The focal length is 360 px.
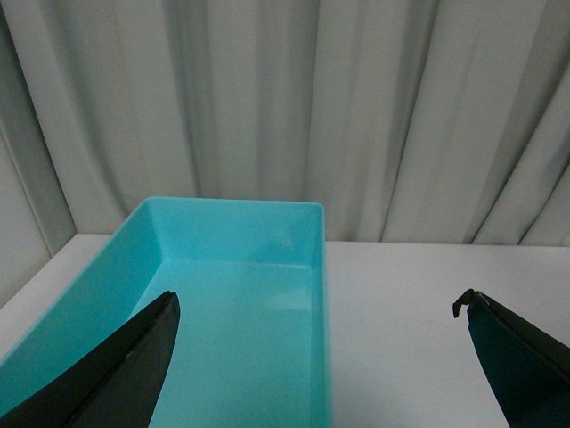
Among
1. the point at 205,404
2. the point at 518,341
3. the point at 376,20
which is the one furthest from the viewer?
the point at 376,20

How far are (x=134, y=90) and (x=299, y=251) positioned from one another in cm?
29.5

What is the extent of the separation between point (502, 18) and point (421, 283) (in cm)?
32.4

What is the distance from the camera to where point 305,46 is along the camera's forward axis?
420mm

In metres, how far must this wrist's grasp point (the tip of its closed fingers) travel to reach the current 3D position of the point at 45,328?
0.289

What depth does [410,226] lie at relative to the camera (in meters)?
0.544

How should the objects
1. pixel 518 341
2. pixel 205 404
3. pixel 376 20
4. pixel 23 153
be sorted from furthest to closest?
pixel 23 153
pixel 376 20
pixel 205 404
pixel 518 341

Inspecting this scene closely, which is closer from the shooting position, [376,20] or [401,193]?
[376,20]

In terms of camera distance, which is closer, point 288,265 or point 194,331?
point 194,331

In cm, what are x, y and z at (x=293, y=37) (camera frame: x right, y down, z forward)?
(1.0, -21.2, 41.3)

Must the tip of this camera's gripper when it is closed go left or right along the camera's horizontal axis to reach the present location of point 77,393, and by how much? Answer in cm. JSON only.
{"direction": "left", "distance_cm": 4.6}

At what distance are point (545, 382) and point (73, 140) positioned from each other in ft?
1.776

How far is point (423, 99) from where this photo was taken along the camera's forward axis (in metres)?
0.432

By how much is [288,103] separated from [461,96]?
210 mm

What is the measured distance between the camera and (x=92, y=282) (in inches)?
13.91

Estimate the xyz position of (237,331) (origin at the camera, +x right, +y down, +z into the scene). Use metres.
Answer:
(-0.054, 0.128, 0.406)

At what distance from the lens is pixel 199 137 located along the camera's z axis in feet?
1.586

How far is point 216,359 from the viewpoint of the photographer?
37.3cm

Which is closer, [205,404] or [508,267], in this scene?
[205,404]

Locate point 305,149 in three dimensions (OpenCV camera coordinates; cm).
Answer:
(2.9, -9.6, 49.1)

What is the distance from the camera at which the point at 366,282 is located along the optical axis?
19.14 inches

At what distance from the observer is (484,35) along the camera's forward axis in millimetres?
384

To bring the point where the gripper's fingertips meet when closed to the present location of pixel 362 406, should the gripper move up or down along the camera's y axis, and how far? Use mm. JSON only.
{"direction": "down", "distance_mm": 155}

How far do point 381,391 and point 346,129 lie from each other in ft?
1.013

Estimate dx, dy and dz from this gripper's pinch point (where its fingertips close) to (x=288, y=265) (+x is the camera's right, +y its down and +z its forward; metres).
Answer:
(-0.004, 0.044, 0.406)

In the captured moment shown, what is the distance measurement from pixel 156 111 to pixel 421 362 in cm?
42.5

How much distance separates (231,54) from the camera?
16.30 inches
